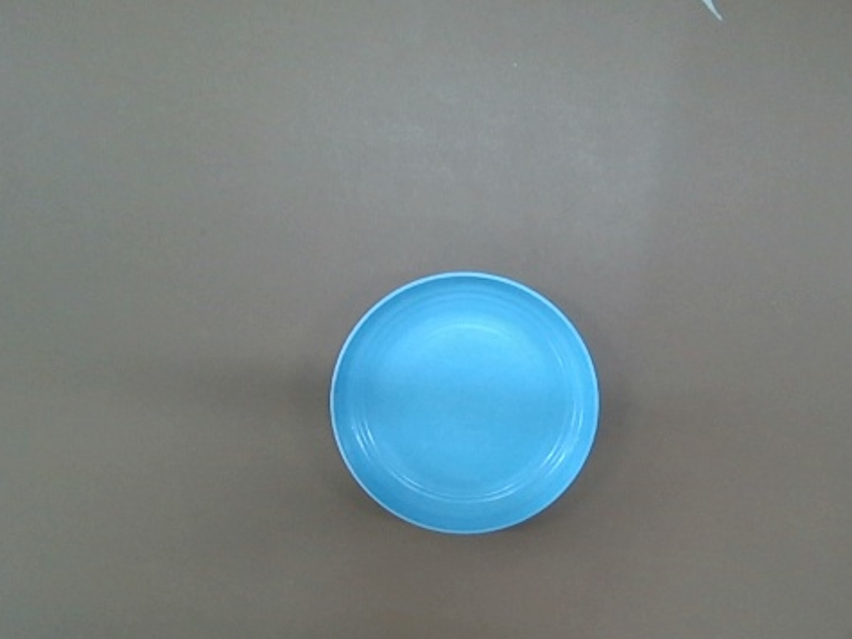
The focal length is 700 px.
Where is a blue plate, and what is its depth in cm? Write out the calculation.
Position in the image: (467, 404)
Endpoints: (330, 403), (599, 403)
Apparent size = 599 - 330 = 269 px
Real size ≈ 19.8 cm
Distance from the camera = focal length * real size / apparent size = 700 * 19.8 / 269 = 51.5 cm
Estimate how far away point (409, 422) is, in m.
0.531
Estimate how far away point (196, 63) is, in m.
0.479
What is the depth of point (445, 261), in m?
0.515
